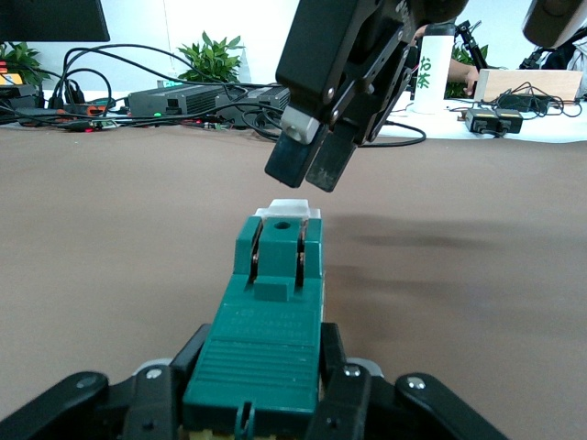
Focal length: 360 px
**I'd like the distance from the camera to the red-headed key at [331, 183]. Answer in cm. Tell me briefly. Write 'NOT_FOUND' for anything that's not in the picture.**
NOT_FOUND

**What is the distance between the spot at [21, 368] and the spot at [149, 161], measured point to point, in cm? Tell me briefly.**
My estimate is 33.2 cm.

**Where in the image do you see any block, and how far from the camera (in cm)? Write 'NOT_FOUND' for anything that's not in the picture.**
[270, 313], 14.7 cm

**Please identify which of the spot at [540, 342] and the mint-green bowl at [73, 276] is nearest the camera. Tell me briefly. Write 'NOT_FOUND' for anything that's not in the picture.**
NOT_FOUND

